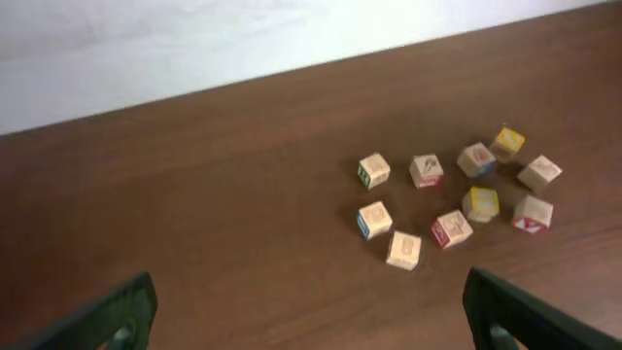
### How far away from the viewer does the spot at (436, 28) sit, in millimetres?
Maybe 569mm.

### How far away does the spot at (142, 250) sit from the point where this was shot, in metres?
Roughly 0.391m from the viewpoint.

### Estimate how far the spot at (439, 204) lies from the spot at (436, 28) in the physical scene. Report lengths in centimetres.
roughly 34.7cm

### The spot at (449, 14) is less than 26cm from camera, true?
No.

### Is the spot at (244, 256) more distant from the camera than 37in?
No.

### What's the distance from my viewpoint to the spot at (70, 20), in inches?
Around 15.3in.

